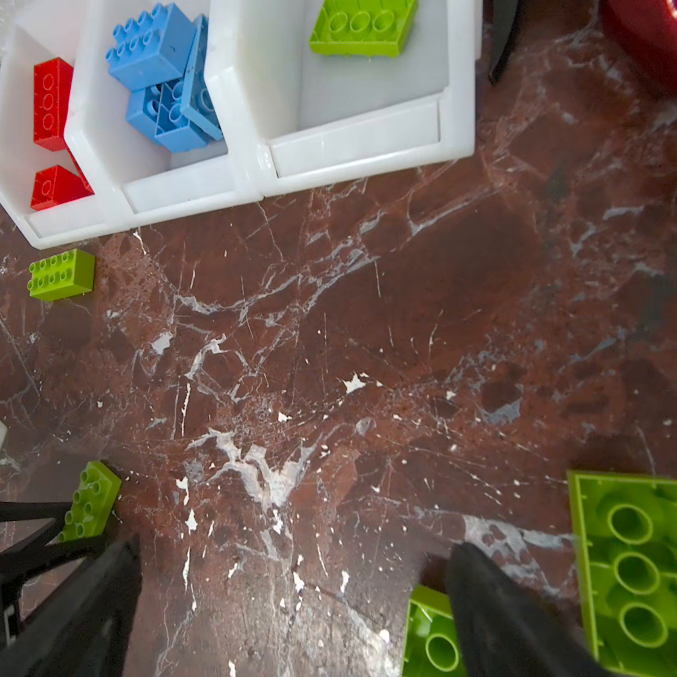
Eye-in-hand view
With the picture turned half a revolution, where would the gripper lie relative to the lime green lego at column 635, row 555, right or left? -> Right.
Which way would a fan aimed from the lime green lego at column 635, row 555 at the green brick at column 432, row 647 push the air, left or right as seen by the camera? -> Left.
